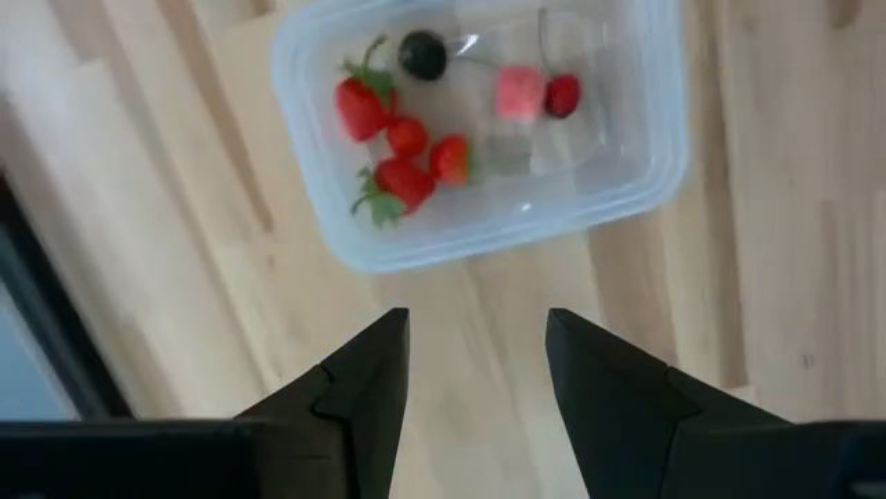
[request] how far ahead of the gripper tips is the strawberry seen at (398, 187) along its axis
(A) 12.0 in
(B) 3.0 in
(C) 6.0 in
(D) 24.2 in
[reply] C
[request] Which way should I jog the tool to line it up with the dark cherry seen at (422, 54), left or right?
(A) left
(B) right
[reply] A
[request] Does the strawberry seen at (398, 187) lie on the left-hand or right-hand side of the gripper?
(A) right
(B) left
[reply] B
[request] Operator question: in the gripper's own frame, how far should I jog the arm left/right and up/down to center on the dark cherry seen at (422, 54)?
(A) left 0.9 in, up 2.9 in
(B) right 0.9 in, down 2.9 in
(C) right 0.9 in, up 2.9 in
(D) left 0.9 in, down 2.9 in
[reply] A
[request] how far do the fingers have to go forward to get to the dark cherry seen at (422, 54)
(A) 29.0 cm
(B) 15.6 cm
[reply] B
